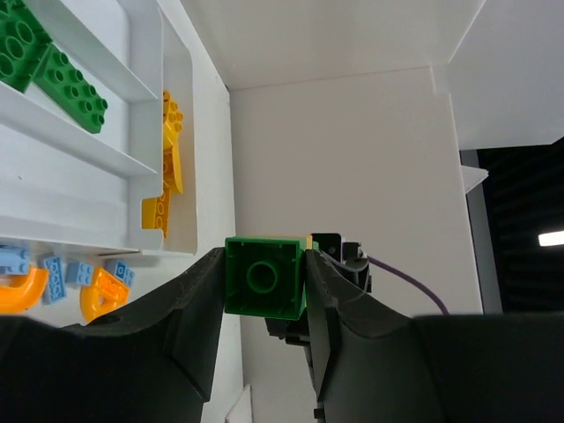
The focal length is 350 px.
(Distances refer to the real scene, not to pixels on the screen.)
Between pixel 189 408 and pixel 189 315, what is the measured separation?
0.078ft

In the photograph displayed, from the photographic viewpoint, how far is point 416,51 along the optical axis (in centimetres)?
78.2

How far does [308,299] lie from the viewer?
0.119 m

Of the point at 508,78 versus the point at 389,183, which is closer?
the point at 389,183

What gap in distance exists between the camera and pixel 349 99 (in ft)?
2.799

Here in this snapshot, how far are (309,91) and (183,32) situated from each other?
390 millimetres

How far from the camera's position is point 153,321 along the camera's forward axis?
7.1 cm

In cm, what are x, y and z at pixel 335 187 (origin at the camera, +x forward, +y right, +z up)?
(82.6, 12.3, 7.0)

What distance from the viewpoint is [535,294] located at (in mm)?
3160

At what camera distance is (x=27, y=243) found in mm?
192

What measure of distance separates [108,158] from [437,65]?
0.834m

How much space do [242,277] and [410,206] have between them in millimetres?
731

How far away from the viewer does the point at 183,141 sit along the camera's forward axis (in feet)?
1.414

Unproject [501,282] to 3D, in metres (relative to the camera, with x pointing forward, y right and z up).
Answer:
(3.644, 2.329, -0.705)

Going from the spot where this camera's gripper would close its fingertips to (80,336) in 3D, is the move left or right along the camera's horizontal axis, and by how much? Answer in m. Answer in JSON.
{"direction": "left", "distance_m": 0.019}

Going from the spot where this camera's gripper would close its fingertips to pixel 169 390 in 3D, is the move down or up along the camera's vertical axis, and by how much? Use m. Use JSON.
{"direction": "down", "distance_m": 0.019}

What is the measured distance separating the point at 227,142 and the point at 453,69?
615 mm

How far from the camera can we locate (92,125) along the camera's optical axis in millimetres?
278

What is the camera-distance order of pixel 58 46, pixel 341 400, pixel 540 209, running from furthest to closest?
pixel 540 209 → pixel 58 46 → pixel 341 400

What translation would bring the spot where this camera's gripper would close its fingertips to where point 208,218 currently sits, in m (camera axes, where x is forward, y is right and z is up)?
(0.452, -0.125, 0.012)

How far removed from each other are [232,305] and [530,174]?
379.0 centimetres

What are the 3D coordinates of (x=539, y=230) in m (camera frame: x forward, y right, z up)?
(3.062, 2.300, -0.127)

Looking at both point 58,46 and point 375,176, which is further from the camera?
point 375,176

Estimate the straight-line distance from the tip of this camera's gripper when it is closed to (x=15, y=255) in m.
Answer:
0.158

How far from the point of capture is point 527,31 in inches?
30.25

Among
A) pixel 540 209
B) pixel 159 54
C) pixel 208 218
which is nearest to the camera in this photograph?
pixel 159 54

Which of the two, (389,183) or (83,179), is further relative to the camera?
(389,183)
